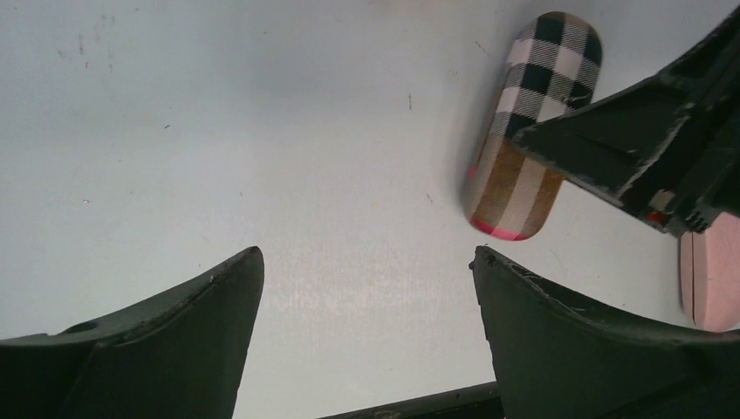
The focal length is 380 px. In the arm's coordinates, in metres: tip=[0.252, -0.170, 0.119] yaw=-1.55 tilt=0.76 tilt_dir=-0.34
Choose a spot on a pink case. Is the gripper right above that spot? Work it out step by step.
Pink case: pixel (710, 249)
Going straight down, the gripper lands at: (316, 209)
Gap right in the picture ≈ 0.363 m
Gap up in the picture ≈ -0.054 m
Picture right, in the arm's axes = (cos(yaw), sin(yaw)) = (cos(-1.55), sin(-1.55)) = (0.021, -1.000)
Picture up, in the arm's axes = (-sin(yaw), cos(yaw)) = (1.000, 0.021)
Move = gap right × picture right + gap up × picture up = 0.363 × (0.021, -1.000) + (-0.054) × (1.000, 0.021) = (-0.046, -0.364) m
Target = tip + move = (0.252, -0.170) + (-0.046, -0.364) = (0.206, -0.534) m
Distance to move = √((-0.046)² + (-0.364)²) = 0.367 m
Lined up (within 0.02 m)? 0.367 ≥ 0.02, so no
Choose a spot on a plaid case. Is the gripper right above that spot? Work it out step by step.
Plaid case: pixel (553, 61)
Going straight down, the gripper lands at: (316, 209)
Gap right in the picture ≈ 0.151 m
Gap up in the picture ≈ 0.097 m
Picture right, in the arm's axes = (cos(yaw), sin(yaw)) = (cos(-1.55), sin(-1.55)) = (0.021, -1.000)
Picture up, in the arm's axes = (-sin(yaw), cos(yaw)) = (1.000, 0.021)
Move = gap right × picture right + gap up × picture up = 0.151 × (0.021, -1.000) + 0.097 × (1.000, 0.021) = (0.100, -0.149) m
Target = tip + move = (0.252, -0.170) + (0.100, -0.149) = (0.352, -0.319) m
Distance to move = √(0.100² + (-0.149)²) = 0.179 m
Lined up (within 0.02 m)? 0.179 ≥ 0.02, so no
